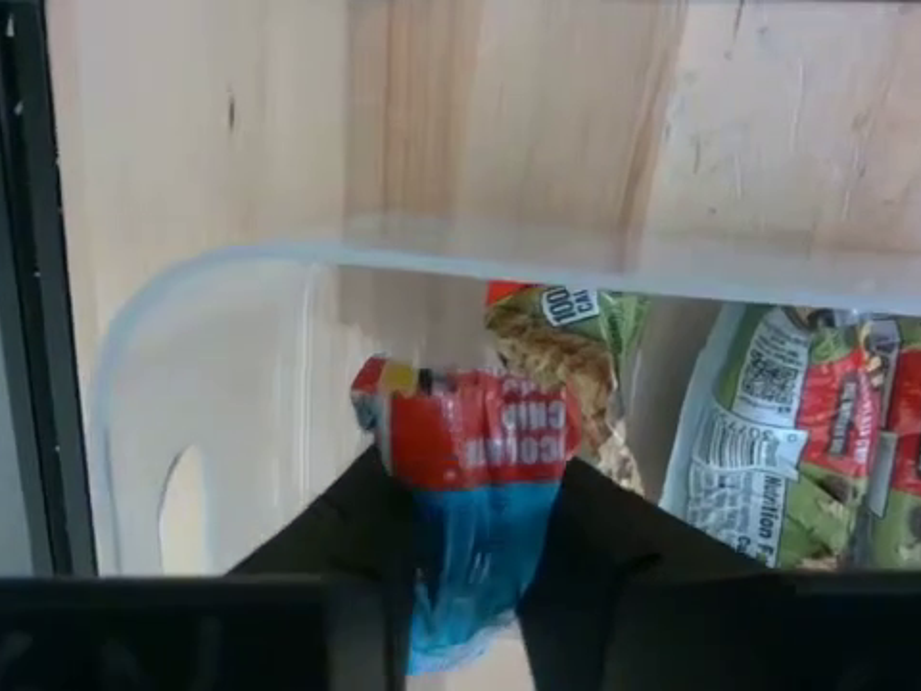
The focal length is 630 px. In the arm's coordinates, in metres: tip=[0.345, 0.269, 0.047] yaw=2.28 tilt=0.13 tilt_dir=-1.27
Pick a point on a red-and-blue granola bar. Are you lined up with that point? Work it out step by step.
Red-and-blue granola bar: at (463, 432)
Where the gripper would land: (468, 449)
Error right in the image ≈ 0.000 m
Error up in the image ≈ 0.018 m
Image right, in the arm's axes = (cos(yaw), sin(yaw)) = (cos(2.28), sin(2.28)) = (-0.651, 0.759)
Image up, in the arm's axes = (-sin(yaw), cos(yaw)) = (-0.759, -0.651)
Move = error right × image right + error up × image up = 0.000 × (-0.651, 0.759) + 0.018 × (-0.759, -0.651) = (-0.014, -0.012) m
New position = tip + move = (0.345, 0.269) + (-0.014, -0.012) = (0.331, 0.257) m
Distance to move = √((-0.014)² + (-0.012)²) = 0.018 m
Lined up (within 0.02 m)? 0.018 < 0.02, so yes
